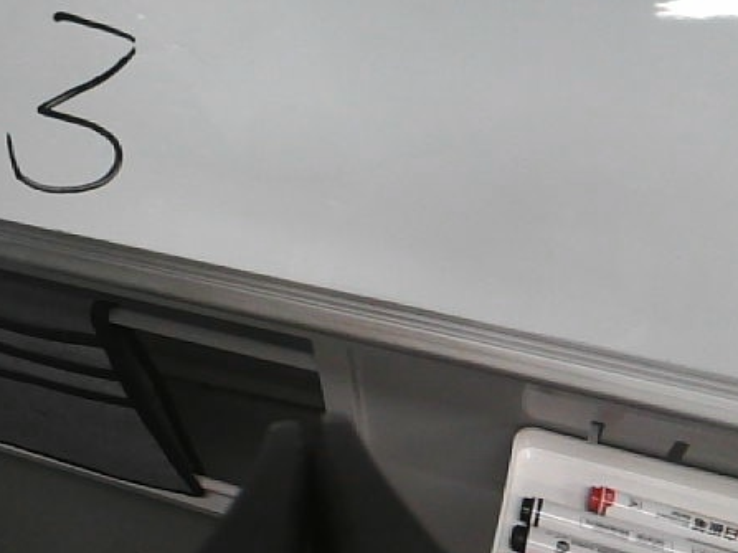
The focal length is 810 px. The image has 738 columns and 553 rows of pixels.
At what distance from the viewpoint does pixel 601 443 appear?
44.1 cm

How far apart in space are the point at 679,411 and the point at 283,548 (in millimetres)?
263

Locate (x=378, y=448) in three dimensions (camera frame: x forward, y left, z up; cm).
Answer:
(51.7, -0.6, -10.9)

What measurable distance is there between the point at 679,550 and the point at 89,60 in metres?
0.362

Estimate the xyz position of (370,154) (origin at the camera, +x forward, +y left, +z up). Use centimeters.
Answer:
(31.2, -0.1, 4.7)

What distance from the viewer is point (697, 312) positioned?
30.0 cm

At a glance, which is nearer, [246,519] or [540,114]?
[246,519]

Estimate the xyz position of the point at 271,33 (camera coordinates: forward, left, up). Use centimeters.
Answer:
(30.7, 3.7, 9.3)

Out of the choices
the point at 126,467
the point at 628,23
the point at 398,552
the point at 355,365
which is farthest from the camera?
the point at 126,467

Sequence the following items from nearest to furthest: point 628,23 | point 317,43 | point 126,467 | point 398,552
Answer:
point 398,552 < point 628,23 < point 317,43 < point 126,467

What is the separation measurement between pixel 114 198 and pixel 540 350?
192mm

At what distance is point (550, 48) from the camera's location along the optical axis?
283 mm

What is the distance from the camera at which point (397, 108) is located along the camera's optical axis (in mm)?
304

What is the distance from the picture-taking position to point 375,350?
34.0cm

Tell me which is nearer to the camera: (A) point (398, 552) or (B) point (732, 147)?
(A) point (398, 552)

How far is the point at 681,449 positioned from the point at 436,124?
0.751 feet

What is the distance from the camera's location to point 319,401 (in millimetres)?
498

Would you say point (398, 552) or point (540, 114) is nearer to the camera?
point (398, 552)

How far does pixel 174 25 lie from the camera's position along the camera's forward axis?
31.7 centimetres

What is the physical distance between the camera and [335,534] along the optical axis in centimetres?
8.5

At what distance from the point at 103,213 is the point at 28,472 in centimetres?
97.9

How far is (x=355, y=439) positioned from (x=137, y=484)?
2.197 ft

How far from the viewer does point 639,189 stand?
0.953 feet
